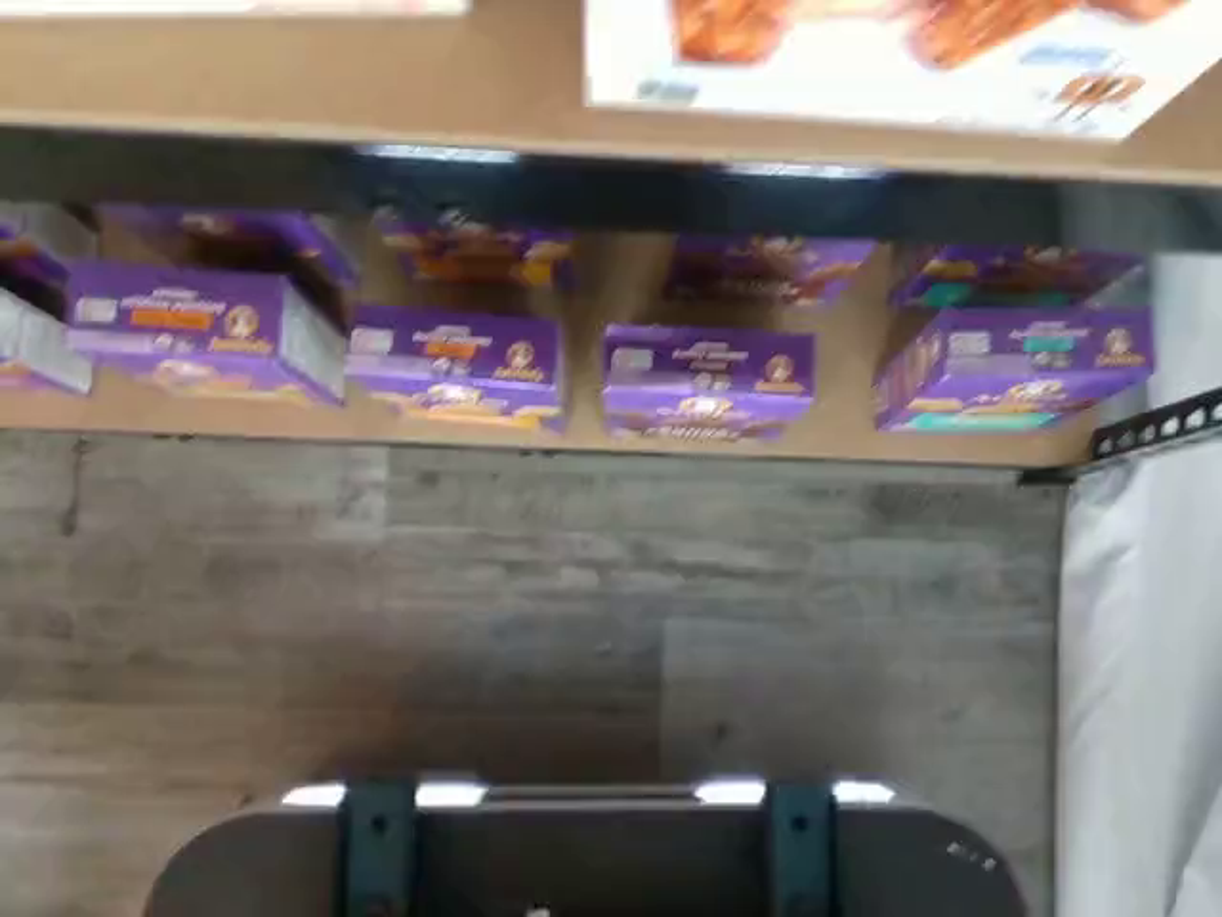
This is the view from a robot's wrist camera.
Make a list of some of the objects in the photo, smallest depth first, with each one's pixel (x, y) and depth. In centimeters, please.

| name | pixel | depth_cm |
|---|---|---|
| white food box | [1091, 69] | 26.7 |
| purple box | [182, 331] | 75.9 |
| purple box | [432, 365] | 76.2 |
| purple box | [711, 384] | 76.5 |
| purple box | [969, 369] | 77.0 |
| black perforated metal bracket | [1190, 421] | 81.3 |
| purple box | [308, 245] | 85.4 |
| purple box | [39, 243] | 85.5 |
| purple box | [35, 354] | 85.5 |
| purple box | [787, 270] | 87.8 |
| purple box | [466, 251] | 87.9 |
| purple box | [955, 276] | 88.3 |
| white curtain | [1140, 768] | 98.2 |

